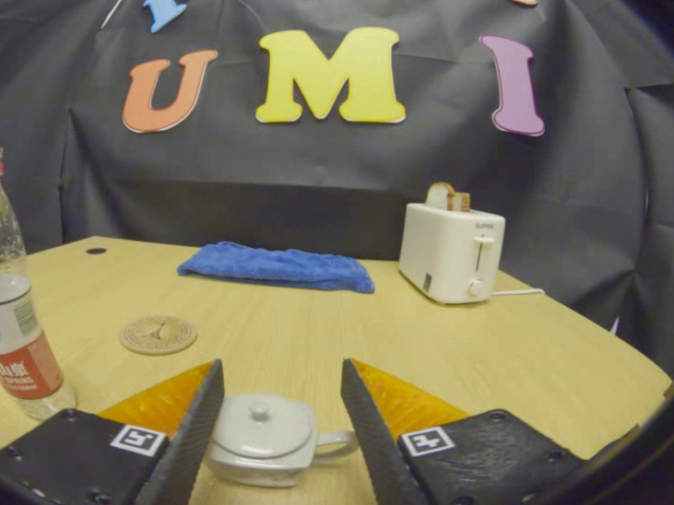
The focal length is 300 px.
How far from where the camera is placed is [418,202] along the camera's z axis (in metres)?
0.64

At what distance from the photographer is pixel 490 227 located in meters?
0.42

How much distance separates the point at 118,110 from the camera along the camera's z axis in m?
0.64

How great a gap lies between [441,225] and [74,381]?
0.54 metres

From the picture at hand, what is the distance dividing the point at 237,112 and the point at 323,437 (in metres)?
0.76

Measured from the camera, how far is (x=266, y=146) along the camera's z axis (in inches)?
25.35

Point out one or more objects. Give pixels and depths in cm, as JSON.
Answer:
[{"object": "round coaster", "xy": [158, 334], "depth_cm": 27.8}, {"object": "blue towel", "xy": [276, 265], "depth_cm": 54.1}, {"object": "teapot", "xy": [270, 440], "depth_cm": 10.7}, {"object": "desk", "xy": [478, 356], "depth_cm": 30.2}, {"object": "toaster", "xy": [450, 252], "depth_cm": 44.4}]

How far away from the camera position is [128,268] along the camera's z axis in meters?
0.48

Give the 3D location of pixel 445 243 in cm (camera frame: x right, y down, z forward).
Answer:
(17.5, -1.4, 44.8)

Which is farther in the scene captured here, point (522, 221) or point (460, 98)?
point (522, 221)

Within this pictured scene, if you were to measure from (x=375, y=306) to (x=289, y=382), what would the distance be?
9.31 inches

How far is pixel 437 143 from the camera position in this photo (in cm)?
59.6

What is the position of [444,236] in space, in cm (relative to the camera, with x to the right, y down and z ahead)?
(17.4, -2.7, 44.9)

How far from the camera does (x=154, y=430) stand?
0.07 meters

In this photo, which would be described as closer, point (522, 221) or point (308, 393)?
point (308, 393)

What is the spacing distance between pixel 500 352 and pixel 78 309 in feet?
1.85

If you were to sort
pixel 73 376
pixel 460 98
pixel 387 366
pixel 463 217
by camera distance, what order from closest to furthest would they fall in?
pixel 73 376
pixel 387 366
pixel 463 217
pixel 460 98

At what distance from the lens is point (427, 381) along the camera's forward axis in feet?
0.86
